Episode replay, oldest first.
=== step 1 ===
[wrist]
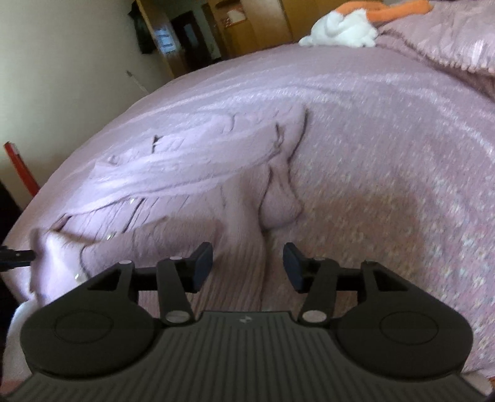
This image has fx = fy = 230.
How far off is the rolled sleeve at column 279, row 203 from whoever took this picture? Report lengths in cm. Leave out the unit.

20.9

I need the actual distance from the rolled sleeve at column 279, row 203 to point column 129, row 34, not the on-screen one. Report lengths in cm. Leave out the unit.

325.8

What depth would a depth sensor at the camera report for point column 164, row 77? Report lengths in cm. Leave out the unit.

278.4

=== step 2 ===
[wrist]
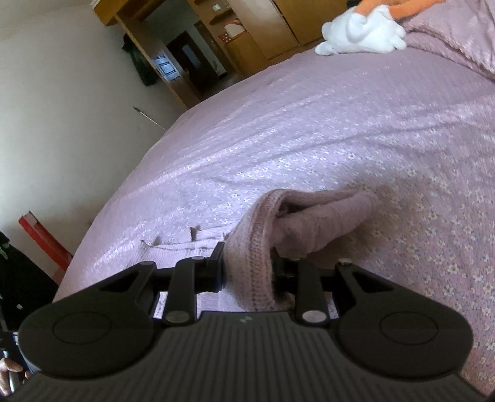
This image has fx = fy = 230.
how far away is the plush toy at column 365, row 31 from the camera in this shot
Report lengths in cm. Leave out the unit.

57.1

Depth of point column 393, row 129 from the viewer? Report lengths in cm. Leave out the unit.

31.0

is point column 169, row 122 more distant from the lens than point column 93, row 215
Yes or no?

Yes.

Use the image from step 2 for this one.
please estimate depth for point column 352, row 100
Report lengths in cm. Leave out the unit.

44.7

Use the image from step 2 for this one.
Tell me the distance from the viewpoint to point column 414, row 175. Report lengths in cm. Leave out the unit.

23.6

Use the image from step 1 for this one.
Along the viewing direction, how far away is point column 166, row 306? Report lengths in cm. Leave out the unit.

6.0

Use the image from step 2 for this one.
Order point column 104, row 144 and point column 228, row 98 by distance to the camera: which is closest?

point column 228, row 98

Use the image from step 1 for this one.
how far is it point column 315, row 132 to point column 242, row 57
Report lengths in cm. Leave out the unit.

124.8

